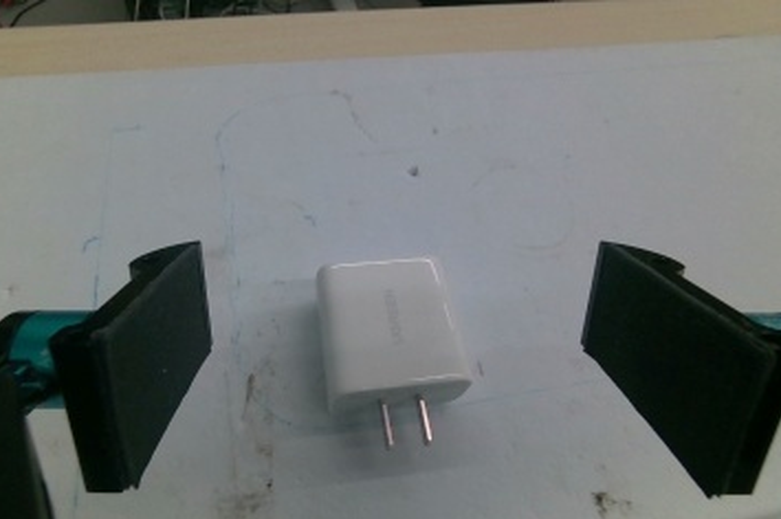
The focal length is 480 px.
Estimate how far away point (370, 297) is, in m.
0.167
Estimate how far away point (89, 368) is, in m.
0.066
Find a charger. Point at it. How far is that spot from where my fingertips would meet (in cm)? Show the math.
Where the fingertips would meet: at (395, 295), depth ≈ 11.4 cm
Charger: at (390, 341), depth ≈ 15.8 cm
Forward = object depth − fingertip depth = 15.8 − 11.4 = 4.4 cm
Right of the fingertips ≈ 0.2 cm
Down from the fingertips ≈ 1.8 cm
Straight-line distance = √(forward² + right² + down²) = √(4.4² + 0.2² + 1.8²) = 4.8 cm
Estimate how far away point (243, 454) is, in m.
0.161
